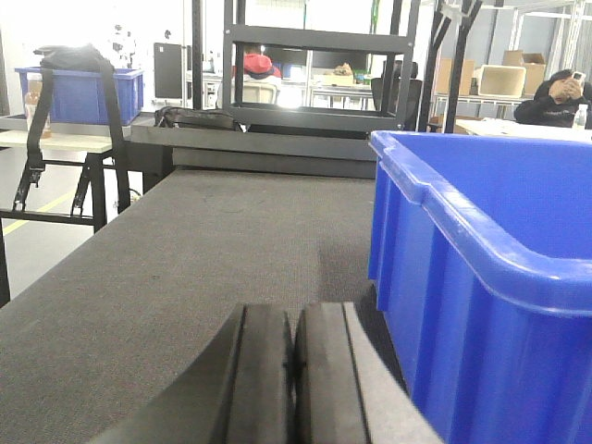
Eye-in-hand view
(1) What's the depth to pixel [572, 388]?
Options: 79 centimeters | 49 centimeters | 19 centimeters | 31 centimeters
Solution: 19 centimeters
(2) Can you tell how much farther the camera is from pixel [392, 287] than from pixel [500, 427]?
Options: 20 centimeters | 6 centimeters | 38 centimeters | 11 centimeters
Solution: 20 centimeters
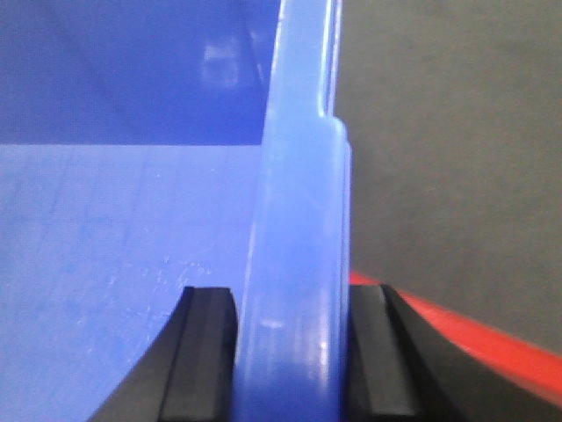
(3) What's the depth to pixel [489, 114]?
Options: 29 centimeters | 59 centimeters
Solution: 59 centimeters
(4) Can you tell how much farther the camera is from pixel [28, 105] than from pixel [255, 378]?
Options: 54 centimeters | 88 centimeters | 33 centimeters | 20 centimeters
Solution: 20 centimeters
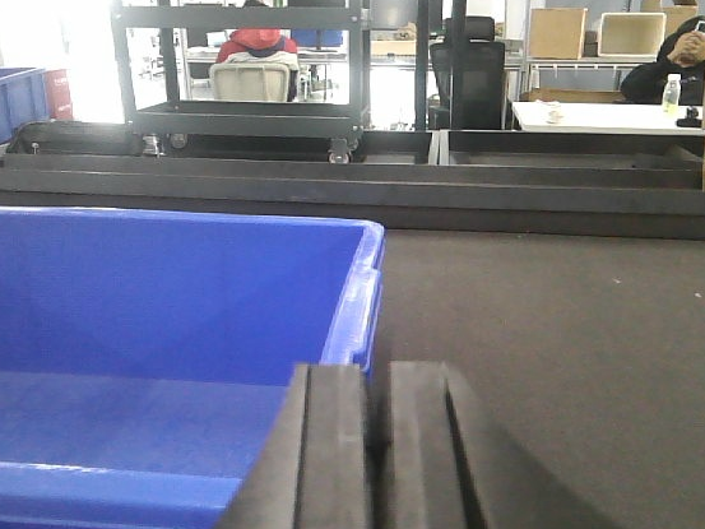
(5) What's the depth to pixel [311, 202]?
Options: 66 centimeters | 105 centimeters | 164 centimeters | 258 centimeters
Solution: 105 centimeters
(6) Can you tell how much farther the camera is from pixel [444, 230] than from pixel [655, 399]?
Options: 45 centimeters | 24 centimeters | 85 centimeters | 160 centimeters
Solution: 45 centimeters
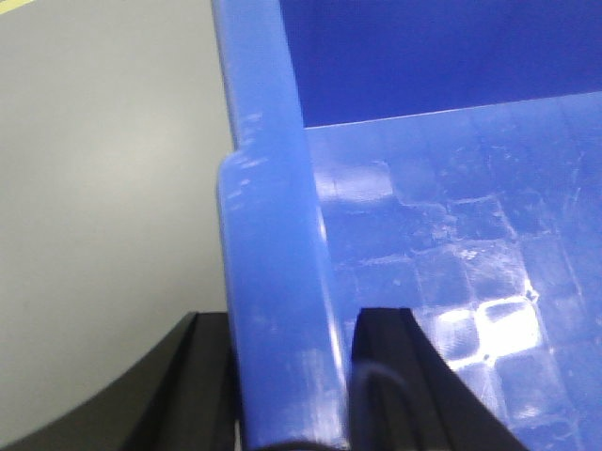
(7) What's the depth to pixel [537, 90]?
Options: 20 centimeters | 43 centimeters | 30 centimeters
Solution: 30 centimeters
